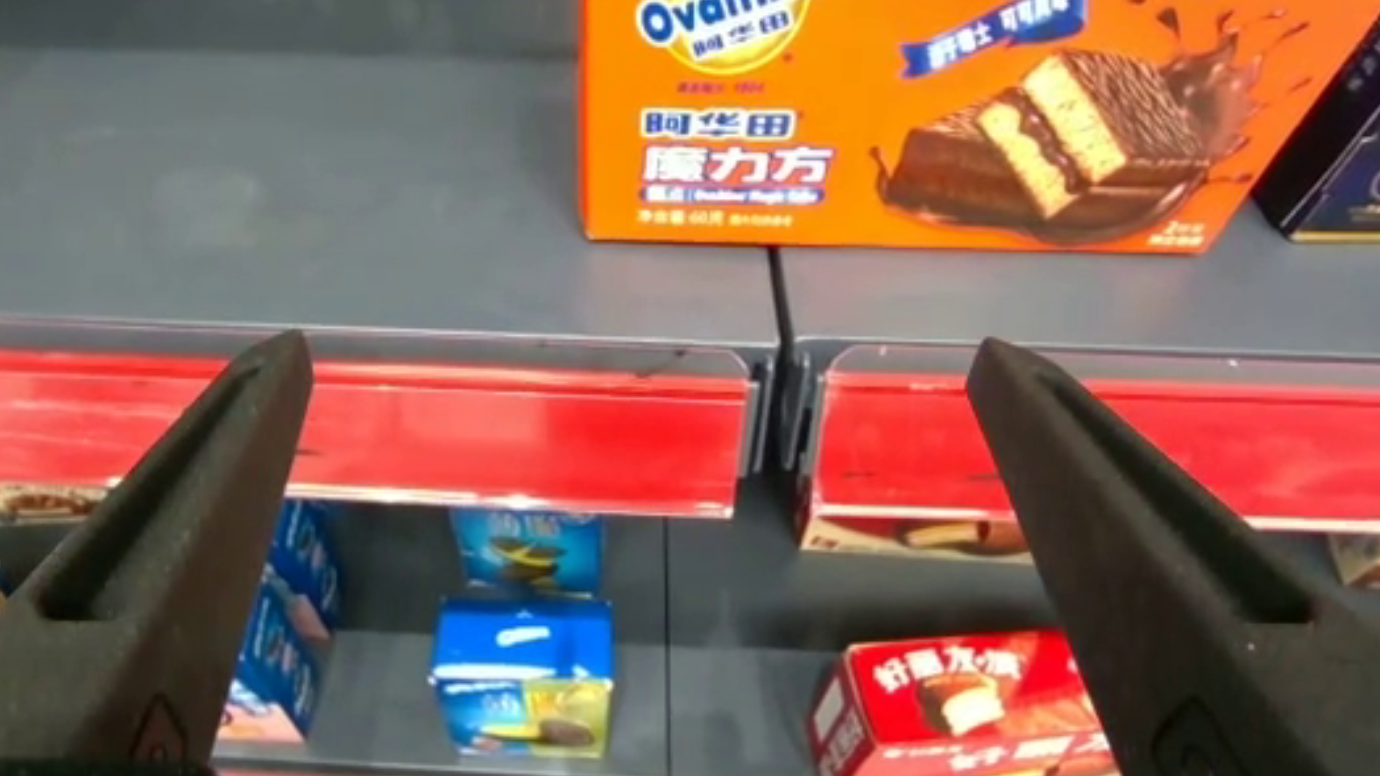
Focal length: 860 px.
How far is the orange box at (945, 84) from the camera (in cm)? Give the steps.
Actual span: about 18.2 cm
Opposite edges: (582, 84), (1320, 84)
Apparent span = 1320 - 582 = 738 px
Depth = focal length * actual span / apparent span = 860 * 18.2 / 738 = 21.2 cm
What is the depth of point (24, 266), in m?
0.25
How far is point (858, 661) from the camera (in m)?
0.49
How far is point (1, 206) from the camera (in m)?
0.27
